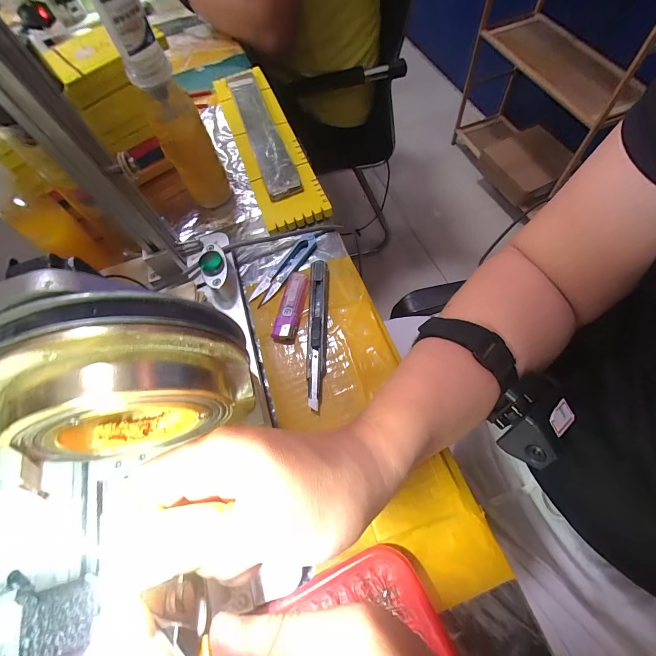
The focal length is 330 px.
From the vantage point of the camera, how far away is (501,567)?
239mm

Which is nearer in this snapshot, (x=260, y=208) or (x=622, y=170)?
(x=622, y=170)

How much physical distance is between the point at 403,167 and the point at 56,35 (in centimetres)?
125.9

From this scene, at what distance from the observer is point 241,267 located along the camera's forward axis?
1.289 ft

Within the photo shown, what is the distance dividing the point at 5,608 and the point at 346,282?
33.2cm

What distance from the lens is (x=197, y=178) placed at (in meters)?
0.399

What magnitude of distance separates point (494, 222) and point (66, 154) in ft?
4.843

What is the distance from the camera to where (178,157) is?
1.210 ft

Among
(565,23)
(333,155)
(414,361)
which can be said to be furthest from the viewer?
(565,23)

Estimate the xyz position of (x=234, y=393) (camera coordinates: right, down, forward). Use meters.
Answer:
(-0.050, 0.035, 0.179)

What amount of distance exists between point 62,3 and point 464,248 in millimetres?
1389

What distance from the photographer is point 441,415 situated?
0.651 feet

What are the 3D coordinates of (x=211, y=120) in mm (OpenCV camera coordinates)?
(-187, -333, 533)

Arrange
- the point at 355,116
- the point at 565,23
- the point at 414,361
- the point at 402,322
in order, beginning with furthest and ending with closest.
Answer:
the point at 565,23 > the point at 355,116 > the point at 402,322 > the point at 414,361

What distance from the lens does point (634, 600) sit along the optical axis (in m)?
0.305

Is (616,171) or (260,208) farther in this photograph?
(260,208)

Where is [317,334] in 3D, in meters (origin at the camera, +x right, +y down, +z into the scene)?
(-0.010, 0.006, 0.321)

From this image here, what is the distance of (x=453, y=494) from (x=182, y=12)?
1006 millimetres

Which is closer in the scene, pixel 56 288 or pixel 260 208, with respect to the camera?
pixel 56 288

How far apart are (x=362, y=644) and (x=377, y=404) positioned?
0.358 feet

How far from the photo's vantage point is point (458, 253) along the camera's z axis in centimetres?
140.4

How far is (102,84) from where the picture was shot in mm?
339

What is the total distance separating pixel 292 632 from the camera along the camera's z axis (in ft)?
0.413
